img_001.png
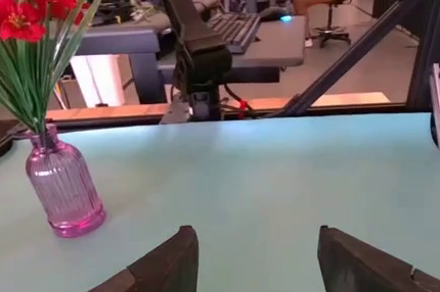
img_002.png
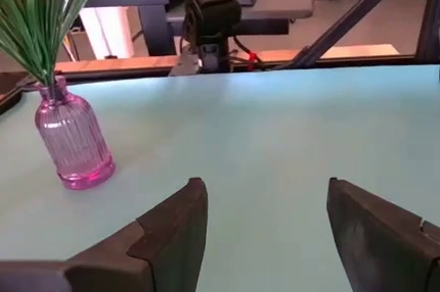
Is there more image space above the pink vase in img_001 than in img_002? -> yes
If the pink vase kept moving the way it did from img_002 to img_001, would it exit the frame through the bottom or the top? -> the bottom
